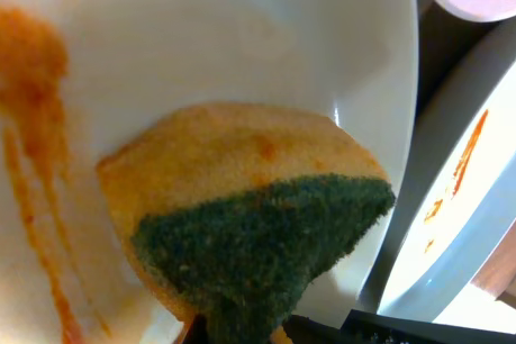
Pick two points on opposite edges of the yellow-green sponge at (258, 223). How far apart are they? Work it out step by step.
True size ≈ 5.6 cm
Edges: (150, 289), (371, 156)
Size in the image = √((371 − 150)² + (289 − 156)²) = 258 px
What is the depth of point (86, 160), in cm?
6.9
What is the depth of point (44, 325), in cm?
7.9
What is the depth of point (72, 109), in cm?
6.4
